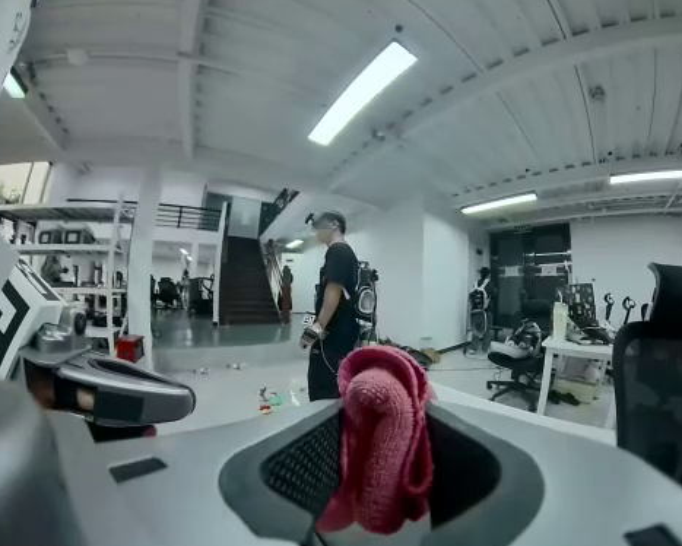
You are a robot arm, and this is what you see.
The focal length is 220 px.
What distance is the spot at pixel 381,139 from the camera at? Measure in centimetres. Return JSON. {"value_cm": 198.6}
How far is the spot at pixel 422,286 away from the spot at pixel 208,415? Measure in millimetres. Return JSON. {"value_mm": 3085}
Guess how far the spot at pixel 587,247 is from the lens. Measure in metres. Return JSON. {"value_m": 2.602}
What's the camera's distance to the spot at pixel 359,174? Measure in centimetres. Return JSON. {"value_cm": 330.7}
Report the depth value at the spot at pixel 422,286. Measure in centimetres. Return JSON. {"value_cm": 322.0}
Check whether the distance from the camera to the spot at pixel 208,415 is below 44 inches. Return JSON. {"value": false}
